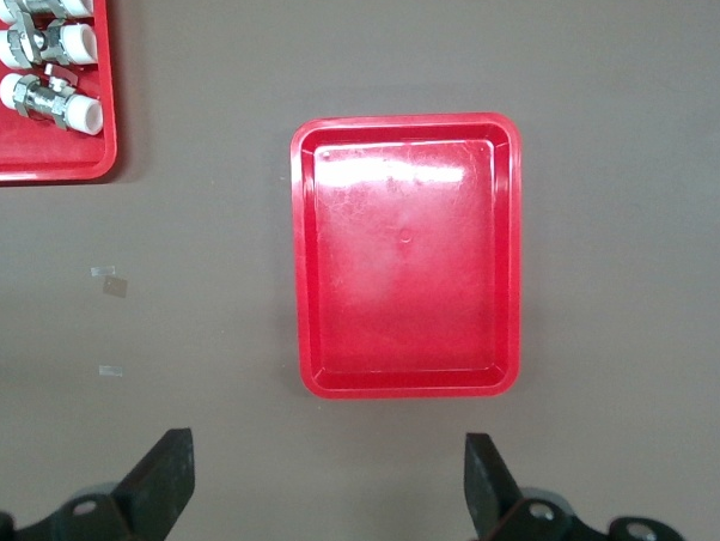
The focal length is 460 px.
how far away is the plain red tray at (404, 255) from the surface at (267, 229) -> Roughly 173 millimeters in a straight line.
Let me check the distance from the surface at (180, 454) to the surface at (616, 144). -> About 579 millimeters.
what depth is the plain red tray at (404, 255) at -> The plain red tray at (404, 255) sits about 571 millimeters away.
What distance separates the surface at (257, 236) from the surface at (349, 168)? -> Somewhere around 141 millimeters.
